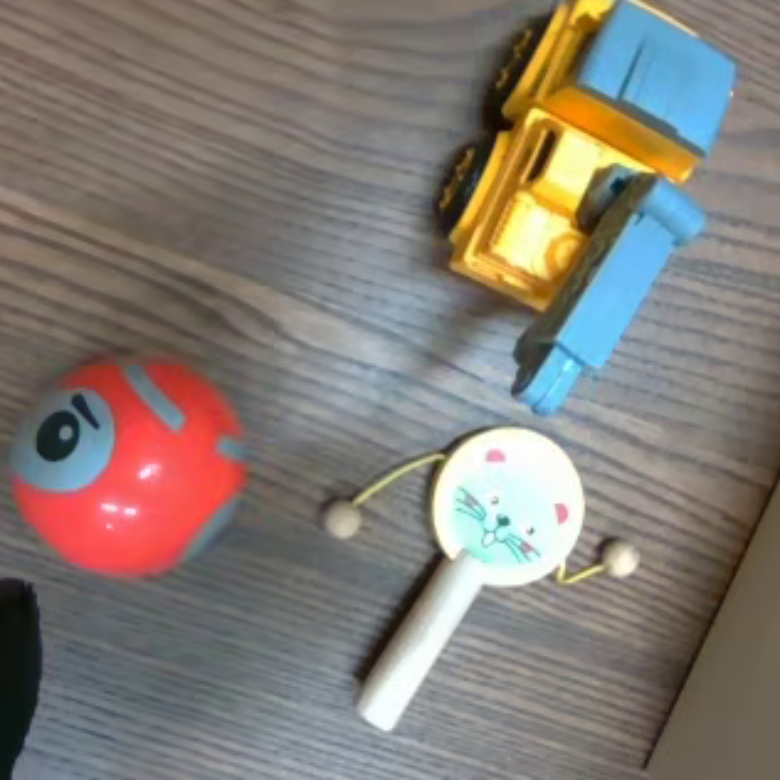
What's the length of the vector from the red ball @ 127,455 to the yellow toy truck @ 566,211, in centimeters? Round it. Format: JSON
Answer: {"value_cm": 13}
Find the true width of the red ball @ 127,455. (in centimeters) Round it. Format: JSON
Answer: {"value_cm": 6}
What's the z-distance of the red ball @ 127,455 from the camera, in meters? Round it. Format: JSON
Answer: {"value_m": 0.20}
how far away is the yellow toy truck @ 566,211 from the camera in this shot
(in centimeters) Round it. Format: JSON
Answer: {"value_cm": 22}
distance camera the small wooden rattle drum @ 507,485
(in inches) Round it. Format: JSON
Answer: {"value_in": 10}
